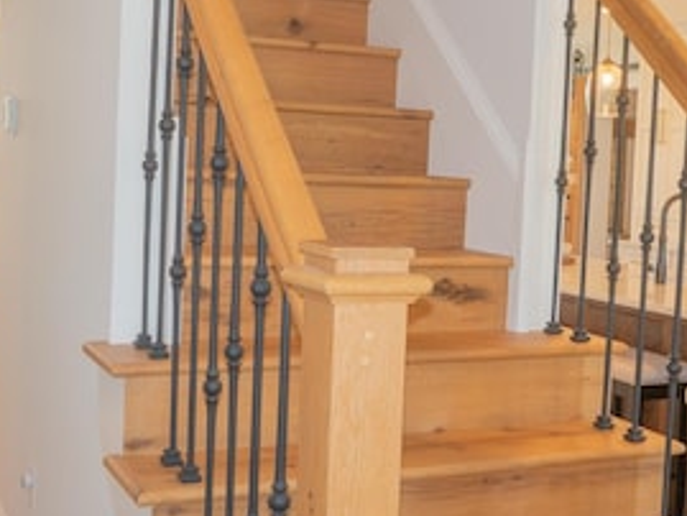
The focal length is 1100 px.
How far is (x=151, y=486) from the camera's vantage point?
6.78ft

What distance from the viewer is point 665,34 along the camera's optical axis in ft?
7.33

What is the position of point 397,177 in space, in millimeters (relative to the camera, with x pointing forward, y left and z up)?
(3048, -150, 224)

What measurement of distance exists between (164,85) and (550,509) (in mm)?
1244

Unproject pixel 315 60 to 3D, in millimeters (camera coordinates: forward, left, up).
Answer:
(3262, 82, 589)

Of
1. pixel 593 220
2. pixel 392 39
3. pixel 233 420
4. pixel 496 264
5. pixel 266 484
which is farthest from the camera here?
pixel 593 220

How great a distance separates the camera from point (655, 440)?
8.31 ft

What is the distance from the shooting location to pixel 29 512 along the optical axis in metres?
3.28

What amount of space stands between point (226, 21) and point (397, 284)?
2.37ft

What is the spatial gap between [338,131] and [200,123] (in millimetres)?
1341

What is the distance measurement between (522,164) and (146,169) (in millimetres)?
984

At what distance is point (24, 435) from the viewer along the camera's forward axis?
334 centimetres

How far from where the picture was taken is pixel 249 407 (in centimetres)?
234

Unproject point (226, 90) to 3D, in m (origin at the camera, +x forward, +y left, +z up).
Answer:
(1.72, 0.18, 0.26)

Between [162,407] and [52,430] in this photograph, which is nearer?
[162,407]

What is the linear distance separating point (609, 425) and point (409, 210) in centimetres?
82

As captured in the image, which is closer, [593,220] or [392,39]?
[392,39]

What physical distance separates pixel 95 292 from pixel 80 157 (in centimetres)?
37

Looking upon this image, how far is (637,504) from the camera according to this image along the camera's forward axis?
2.48 meters

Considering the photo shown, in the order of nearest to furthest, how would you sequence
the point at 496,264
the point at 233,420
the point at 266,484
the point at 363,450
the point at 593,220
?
1. the point at 363,450
2. the point at 233,420
3. the point at 266,484
4. the point at 496,264
5. the point at 593,220

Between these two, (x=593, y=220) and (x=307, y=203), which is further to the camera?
(x=593, y=220)

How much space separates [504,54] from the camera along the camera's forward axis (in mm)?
2880

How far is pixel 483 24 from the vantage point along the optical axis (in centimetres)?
297
